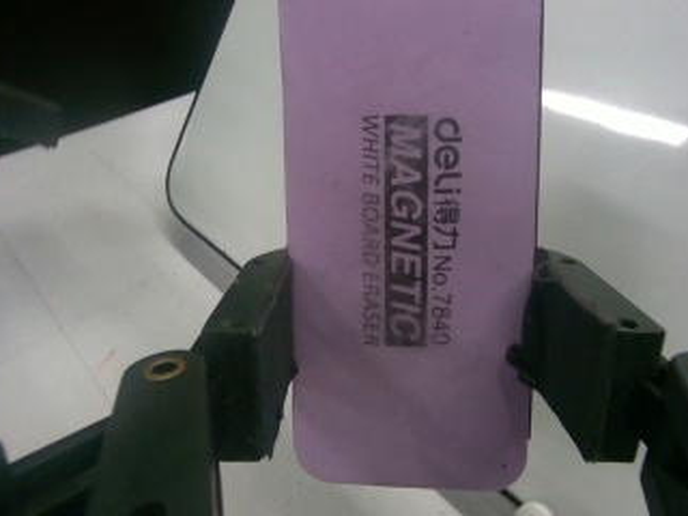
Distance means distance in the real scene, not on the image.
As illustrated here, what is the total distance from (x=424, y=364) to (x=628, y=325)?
40 millimetres

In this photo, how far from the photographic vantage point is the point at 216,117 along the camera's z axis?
0.293 m

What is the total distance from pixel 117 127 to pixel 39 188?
0.105 m

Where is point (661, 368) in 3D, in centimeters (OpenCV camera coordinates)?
(4.8, 1.7, 6.7)

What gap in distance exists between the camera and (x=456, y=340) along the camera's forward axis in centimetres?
9.4

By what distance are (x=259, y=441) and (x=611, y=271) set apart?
132 millimetres

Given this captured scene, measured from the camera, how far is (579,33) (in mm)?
169

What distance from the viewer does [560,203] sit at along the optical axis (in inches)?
6.51

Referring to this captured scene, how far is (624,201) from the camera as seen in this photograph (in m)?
0.153

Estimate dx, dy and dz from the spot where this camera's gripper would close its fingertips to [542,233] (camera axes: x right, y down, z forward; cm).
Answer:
(5.9, -1.6, 5.7)

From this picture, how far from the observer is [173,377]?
6.7cm

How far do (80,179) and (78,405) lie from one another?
0.742 ft

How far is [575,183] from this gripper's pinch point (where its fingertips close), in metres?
0.092

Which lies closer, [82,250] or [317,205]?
[317,205]

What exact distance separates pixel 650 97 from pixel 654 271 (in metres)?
0.060

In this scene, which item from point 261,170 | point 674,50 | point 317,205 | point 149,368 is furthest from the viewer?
point 261,170

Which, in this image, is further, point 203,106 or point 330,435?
point 203,106

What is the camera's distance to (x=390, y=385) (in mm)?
98

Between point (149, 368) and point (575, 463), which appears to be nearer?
point (149, 368)

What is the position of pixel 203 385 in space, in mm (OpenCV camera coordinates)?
(-19, 18, 65)

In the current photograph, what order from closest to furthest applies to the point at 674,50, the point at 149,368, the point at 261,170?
the point at 149,368 < the point at 674,50 < the point at 261,170

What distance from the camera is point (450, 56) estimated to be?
8.4 centimetres

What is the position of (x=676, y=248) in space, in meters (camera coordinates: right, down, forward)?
(0.106, -0.003, 0.143)

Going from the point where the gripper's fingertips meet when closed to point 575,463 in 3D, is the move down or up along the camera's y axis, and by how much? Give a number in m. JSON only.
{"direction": "down", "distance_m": 0.062}

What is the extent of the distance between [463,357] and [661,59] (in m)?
0.134

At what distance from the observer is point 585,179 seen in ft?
0.529

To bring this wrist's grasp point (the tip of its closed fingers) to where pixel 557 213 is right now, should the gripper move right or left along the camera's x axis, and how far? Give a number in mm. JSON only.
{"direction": "right", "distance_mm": 63}
